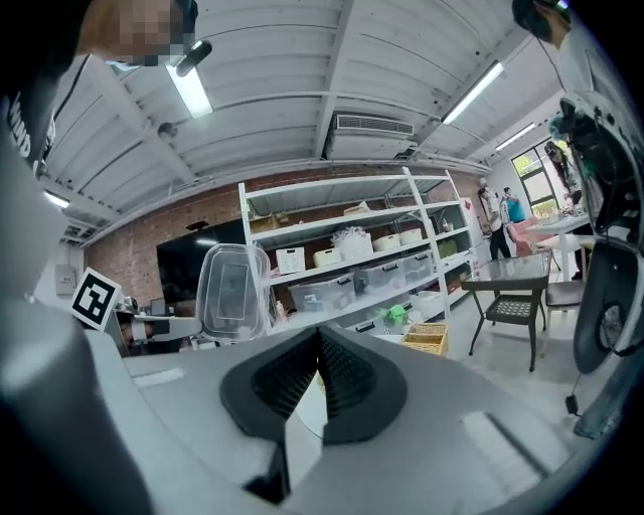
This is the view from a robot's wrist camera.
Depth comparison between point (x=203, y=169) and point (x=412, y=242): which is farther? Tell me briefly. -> Farther: point (x=203, y=169)
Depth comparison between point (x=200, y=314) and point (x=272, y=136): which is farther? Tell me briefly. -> Farther: point (x=272, y=136)
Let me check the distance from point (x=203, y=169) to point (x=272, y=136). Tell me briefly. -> I'd say 1.20 meters.
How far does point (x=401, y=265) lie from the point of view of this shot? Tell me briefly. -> Depth: 1.42 meters.
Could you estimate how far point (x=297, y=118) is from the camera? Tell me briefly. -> Point (x=297, y=118) sits about 1.55 meters away.
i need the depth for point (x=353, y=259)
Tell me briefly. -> Somewhere near 1.38 meters.
